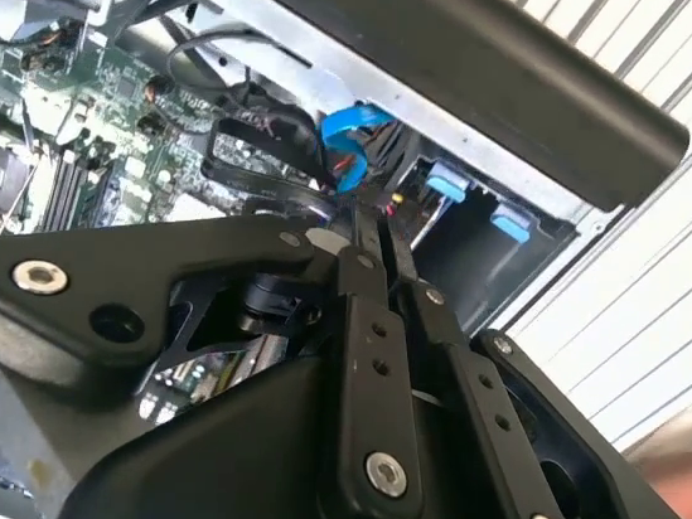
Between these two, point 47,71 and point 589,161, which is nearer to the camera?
point 589,161

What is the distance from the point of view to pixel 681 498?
579mm

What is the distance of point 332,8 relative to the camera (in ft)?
0.517

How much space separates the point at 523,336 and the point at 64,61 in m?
0.405

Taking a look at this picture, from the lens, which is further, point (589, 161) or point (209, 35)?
point (209, 35)

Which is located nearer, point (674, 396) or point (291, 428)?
point (291, 428)

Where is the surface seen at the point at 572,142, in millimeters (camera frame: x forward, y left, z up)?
(169, -78, 40)

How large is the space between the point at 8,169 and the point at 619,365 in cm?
52.0

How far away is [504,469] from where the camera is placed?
75 millimetres

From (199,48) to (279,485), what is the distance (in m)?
0.324

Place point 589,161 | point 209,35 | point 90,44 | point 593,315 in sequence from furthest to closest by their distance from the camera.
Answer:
point 593,315
point 90,44
point 209,35
point 589,161

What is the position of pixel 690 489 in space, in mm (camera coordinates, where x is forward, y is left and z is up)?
(577, -403, -269)

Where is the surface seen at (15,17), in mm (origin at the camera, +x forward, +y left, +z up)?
(240, 161, 118)

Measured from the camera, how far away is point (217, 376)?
1.522 ft

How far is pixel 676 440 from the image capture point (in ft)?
2.108

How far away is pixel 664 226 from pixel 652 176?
0.713ft

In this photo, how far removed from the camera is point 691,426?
63.8 centimetres

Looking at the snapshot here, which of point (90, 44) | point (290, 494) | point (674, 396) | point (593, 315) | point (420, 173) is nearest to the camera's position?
point (290, 494)

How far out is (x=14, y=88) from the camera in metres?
0.348

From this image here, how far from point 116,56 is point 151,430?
1.077 ft

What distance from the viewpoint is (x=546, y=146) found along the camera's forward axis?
171 mm

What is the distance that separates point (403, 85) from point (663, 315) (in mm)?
339

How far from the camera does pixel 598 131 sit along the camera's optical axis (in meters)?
0.167
